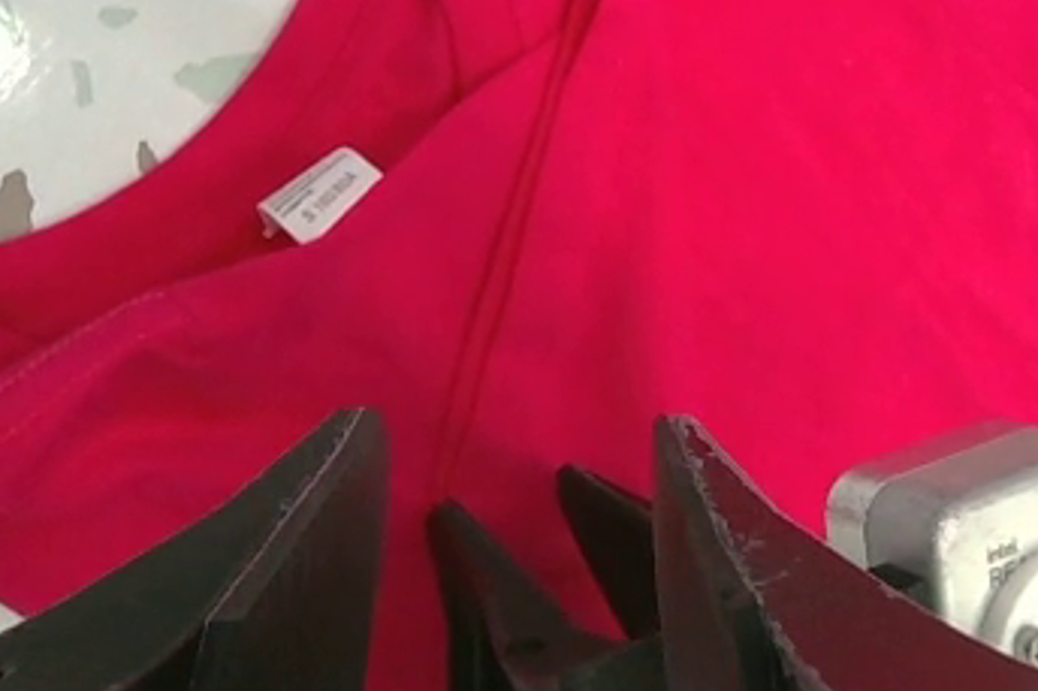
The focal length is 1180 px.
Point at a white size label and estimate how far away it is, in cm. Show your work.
Position in the image: (315, 200)
Endpoints: (270, 234), (368, 163)
Span in pixels = √((368 − 270)² + (234 − 163)²) = 121 px
True span ≈ 2.8 cm
Distance from the camera = focal length × true span / span in pixels = 1180 × 2.8 / 121 = 27.3 cm
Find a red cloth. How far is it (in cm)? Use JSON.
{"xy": [713, 31], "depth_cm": 35.9}
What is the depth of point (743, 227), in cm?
36.6
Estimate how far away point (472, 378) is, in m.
0.316
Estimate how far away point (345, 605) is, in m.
0.116
